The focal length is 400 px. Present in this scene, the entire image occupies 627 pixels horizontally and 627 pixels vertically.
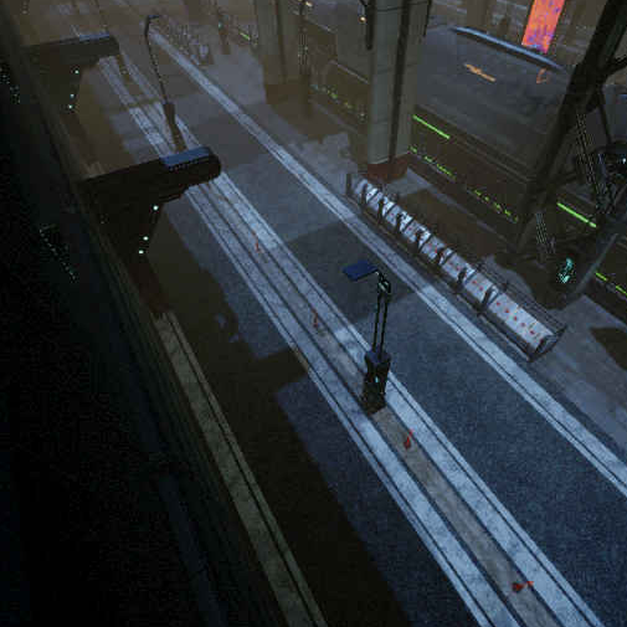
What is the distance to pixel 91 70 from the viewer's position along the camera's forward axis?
30.5 meters

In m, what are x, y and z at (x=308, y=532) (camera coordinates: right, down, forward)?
(-0.11, 5.36, 9.35)

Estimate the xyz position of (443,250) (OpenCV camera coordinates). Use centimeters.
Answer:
(469, -222, 1416)

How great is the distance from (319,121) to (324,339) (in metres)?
15.9

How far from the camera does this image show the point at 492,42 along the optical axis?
16349 mm

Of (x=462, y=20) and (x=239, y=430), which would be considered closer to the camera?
(x=239, y=430)

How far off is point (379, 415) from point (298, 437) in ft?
7.90

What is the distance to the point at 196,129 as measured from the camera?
23728mm

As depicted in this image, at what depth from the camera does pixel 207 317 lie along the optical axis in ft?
46.7

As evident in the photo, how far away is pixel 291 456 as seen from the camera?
35.0 feet

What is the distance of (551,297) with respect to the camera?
13.2 metres

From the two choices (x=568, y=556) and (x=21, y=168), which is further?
(x=568, y=556)

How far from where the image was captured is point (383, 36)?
14614 millimetres

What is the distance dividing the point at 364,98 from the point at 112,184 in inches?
646

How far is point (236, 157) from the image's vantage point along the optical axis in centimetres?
2152

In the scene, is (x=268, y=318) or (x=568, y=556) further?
(x=268, y=318)

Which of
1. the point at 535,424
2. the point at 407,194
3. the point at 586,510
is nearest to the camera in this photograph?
the point at 586,510

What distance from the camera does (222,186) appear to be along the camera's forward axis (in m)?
19.7

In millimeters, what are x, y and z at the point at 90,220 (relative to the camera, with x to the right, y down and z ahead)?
(-5177, -2122, 9800)

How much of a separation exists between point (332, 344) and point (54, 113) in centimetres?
1419

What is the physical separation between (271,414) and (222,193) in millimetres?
11990

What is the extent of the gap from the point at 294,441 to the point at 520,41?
1143 inches

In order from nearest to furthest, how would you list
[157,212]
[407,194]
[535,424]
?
[535,424] → [157,212] → [407,194]
